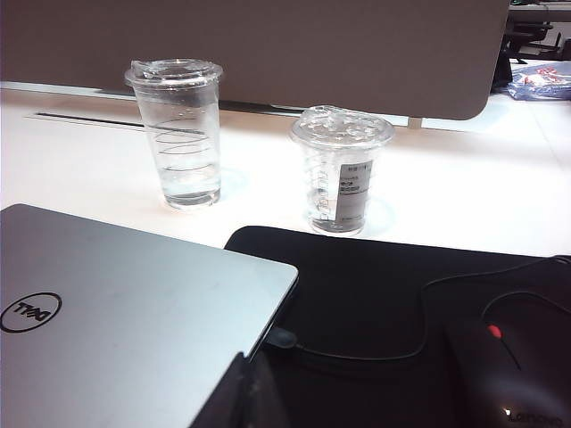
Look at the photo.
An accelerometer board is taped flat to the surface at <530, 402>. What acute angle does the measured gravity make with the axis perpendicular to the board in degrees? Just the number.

14

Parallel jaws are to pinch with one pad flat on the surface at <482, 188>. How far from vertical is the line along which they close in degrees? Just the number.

0

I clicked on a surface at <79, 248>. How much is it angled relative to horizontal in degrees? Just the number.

1

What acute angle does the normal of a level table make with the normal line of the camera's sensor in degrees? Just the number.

60

